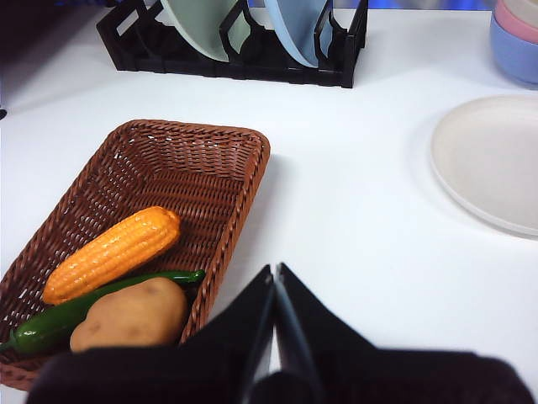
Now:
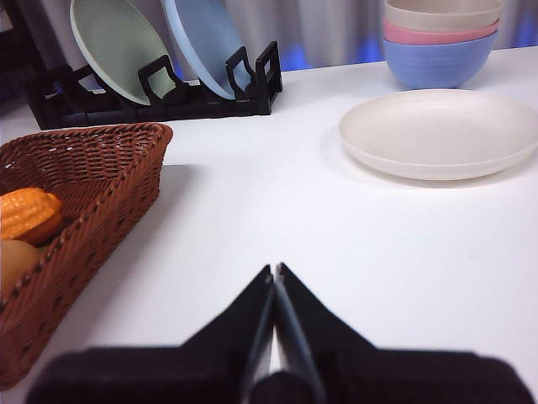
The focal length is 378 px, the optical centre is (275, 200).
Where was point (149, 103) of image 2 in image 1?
[227, 59]
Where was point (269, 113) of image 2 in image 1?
[351, 84]
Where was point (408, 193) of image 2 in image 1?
[489, 238]
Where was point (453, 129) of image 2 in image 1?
out of view
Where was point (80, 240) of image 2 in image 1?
[215, 289]
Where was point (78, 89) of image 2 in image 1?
[150, 23]
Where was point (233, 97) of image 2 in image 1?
[316, 66]
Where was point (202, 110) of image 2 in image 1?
[281, 73]
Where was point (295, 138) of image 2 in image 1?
[379, 132]
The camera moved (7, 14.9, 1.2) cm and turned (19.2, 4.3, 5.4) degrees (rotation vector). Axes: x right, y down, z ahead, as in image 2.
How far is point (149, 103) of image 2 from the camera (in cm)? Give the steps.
Match in image 1: (227, 59)
Lens distortion: small
Without the rotation = (227, 59) rotated by (-19.2, -4.3, -5.4) degrees = (195, 197)
Disparity in y = 197 − 103 = 94 px
Pixels from centre = 197 − 200 = -3 px
Depth = (focal length × move down − pixels from centre × move ahead) / disparity = (378 × 14.9 − (-3) × 1.2) / 94 = (5632.2 − (-3.6)) / 94 = 5635.8 / 94 = 60.0 cm
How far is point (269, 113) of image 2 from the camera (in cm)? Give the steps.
Match in image 1: (351, 84)
Lens distortion: small
Without the rotation = (351, 84) rotated by (-19.2, -4.3, -5.4) degrees = (314, 210)
Disparity in y = 210 − 113 = 97 px
Pixels from centre = 210 − 200 = 10 px
Depth = (focal length × move down − pixels from centre × move ahead) / disparity = (378 × 14.9 − 10 × 1.2) / 97 = (5632.2 − 12) / 97 = 5620.2 / 97 = 57.9 cm
